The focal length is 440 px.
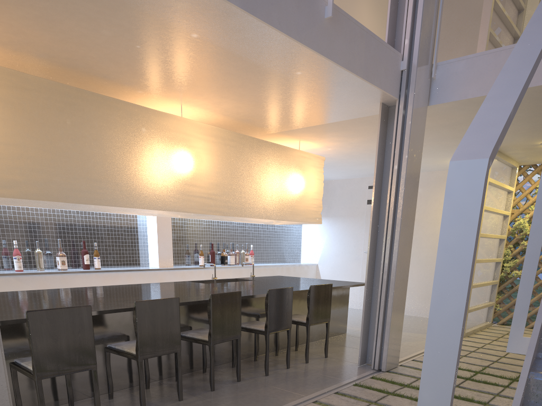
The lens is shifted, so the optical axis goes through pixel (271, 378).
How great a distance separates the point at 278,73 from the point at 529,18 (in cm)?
265

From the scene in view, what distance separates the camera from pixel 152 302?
1.54 m

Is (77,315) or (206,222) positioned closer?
(77,315)

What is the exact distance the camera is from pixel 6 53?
4.98ft

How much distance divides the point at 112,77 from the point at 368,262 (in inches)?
52.7

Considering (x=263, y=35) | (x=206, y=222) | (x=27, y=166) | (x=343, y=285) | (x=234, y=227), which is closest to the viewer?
(x=263, y=35)

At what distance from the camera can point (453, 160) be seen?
0.26 metres

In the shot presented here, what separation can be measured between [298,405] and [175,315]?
59 centimetres

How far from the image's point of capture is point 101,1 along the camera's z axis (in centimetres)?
117

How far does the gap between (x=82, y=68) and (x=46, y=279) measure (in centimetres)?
129

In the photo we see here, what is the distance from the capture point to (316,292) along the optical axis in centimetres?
226

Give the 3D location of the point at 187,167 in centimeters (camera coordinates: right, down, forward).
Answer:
(-40, -101, 209)

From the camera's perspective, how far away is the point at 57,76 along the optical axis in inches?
67.9

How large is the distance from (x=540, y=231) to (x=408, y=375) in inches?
58.9

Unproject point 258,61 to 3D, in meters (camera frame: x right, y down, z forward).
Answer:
(-0.05, -1.12, 1.54)

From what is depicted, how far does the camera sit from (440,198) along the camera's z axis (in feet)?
12.1

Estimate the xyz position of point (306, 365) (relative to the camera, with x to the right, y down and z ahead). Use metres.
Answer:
(0.19, -0.07, 2.32)

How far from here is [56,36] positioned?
1.38m

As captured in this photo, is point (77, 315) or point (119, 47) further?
point (119, 47)

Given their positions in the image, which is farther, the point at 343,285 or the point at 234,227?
the point at 234,227

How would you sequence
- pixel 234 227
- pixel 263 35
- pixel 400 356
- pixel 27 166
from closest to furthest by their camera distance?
pixel 263 35 → pixel 27 166 → pixel 400 356 → pixel 234 227

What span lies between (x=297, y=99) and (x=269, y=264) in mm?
2380

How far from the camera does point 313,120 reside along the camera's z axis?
88.7 inches
